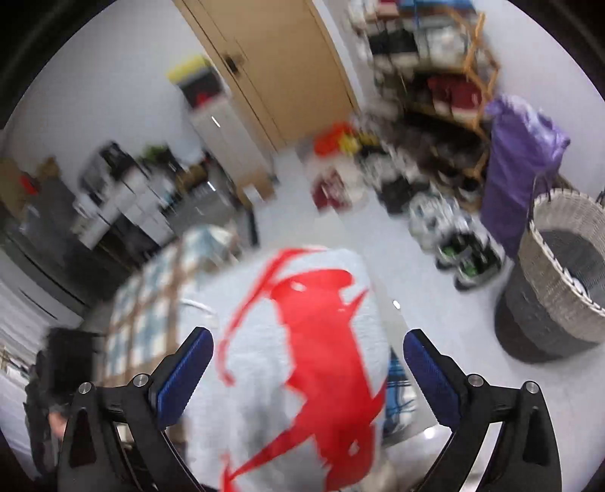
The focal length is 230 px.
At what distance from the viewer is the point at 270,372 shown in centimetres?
16.2

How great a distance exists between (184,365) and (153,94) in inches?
81.61

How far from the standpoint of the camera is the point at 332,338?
0.165 metres

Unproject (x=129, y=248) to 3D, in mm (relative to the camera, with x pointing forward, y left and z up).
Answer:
(1639, 1605, 123)

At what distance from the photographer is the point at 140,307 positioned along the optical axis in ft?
2.051

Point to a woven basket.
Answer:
(559, 287)

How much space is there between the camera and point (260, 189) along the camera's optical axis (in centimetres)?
144.1

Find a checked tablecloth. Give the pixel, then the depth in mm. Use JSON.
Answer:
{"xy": [148, 299], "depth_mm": 633}

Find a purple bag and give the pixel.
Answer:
[517, 162]

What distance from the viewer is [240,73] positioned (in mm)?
1293

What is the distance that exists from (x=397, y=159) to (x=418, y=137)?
0.194 metres

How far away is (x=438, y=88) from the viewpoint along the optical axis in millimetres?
548

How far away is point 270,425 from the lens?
13.7 cm

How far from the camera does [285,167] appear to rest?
1738mm

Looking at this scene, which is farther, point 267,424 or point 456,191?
point 456,191

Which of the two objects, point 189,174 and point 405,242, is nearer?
point 405,242

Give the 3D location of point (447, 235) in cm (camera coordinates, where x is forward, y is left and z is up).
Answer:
(72.7, -49.8, 9.3)

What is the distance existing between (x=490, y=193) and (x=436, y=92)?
40.5 cm

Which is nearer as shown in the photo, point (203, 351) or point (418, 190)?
point (203, 351)

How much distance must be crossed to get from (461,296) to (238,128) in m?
1.468
